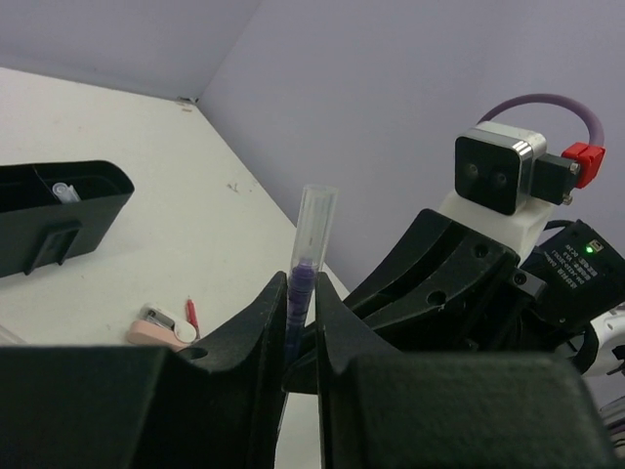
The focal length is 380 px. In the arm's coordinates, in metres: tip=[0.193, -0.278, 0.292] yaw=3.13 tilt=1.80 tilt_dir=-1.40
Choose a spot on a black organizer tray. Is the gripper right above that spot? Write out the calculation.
Black organizer tray: at (44, 230)
Spot straight below the gripper: (297, 300)
Error right in the image ≈ -0.142 m
Error up in the image ≈ 0.184 m
Image right, in the arm's axes = (cos(yaw), sin(yaw)) = (cos(3.13), sin(3.13)) = (-1.000, 0.012)
Image up, in the arm's axes = (-sin(yaw), cos(yaw)) = (-0.012, -1.000)
Move = error right * image right + error up * image up = -0.142 * (-1.000, 0.012) + 0.184 * (-0.012, -1.000) = (0.140, -0.186) m
New position = tip + move = (0.193, -0.278) + (0.140, -0.186) = (0.333, -0.464) m
Distance to move = sqrt(0.140^2 + (-0.186)^2) = 0.233 m
Lined up (within 0.02 m)? 0.233 >= 0.02, so no
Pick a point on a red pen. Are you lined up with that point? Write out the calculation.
Red pen: at (191, 317)
Spot straight below the gripper: (297, 300)
Error right in the image ≈ 0.026 m (measured parallel to the ground, though from here the point appears left of the landing spot)
Error up in the image ≈ 0.234 m (measured parallel to the ground, though from here the point appears below the landing spot)
Image right, in the arm's axes = (cos(yaw), sin(yaw)) = (cos(3.13), sin(3.13)) = (-1.000, 0.012)
Image up, in the arm's axes = (-sin(yaw), cos(yaw)) = (-0.012, -1.000)
Move = error right * image right + error up * image up = 0.026 * (-1.000, 0.012) + 0.234 * (-0.012, -1.000) = (-0.029, -0.234) m
New position = tip + move = (0.193, -0.278) + (-0.029, -0.234) = (0.164, -0.512) m
Distance to move = sqrt((-0.029)^2 + (-0.234)^2) = 0.236 m
Lined up (within 0.02 m)? 0.236 >= 0.02, so no
